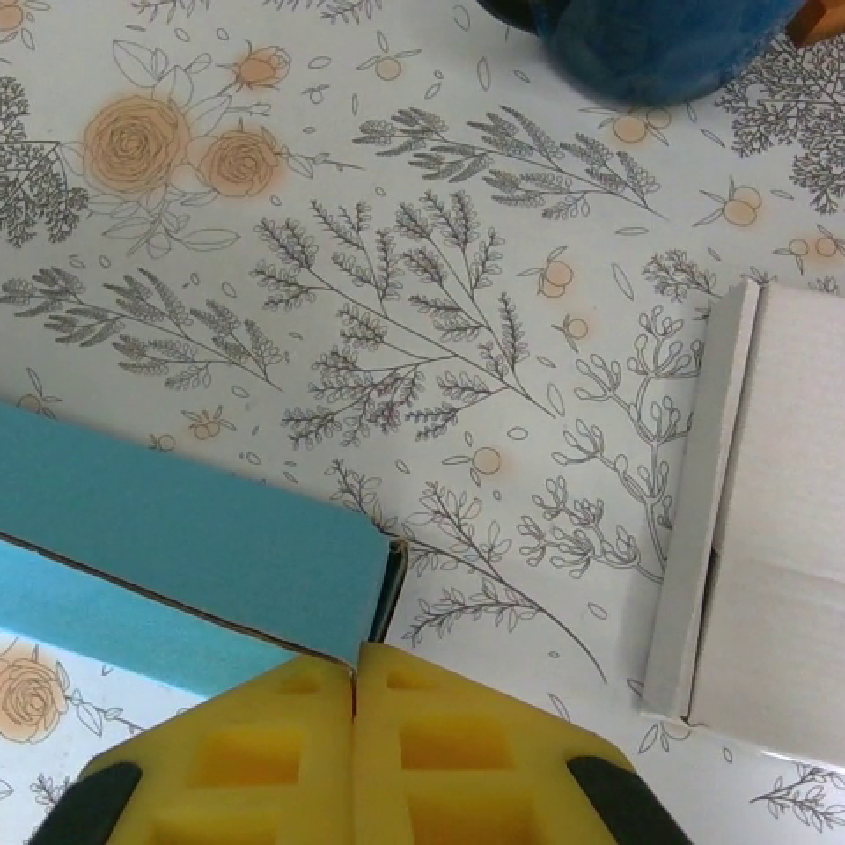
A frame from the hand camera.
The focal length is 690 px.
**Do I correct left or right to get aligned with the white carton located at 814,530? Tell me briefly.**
To line up with the white carton located at 814,530, the gripper must shift right.

